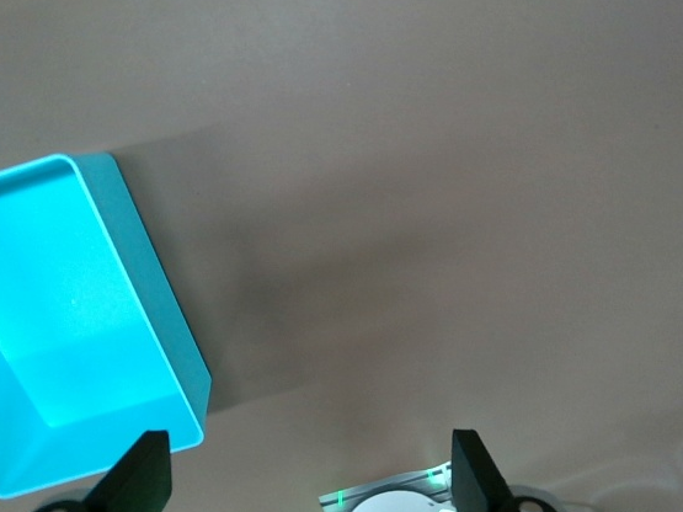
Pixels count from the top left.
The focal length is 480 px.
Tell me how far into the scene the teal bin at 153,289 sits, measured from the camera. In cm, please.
about 49.7 cm
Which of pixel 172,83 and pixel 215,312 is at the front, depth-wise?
pixel 172,83
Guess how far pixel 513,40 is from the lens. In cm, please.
about 49.0 cm
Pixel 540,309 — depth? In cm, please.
about 60.0 cm
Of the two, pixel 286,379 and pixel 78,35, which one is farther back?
pixel 286,379
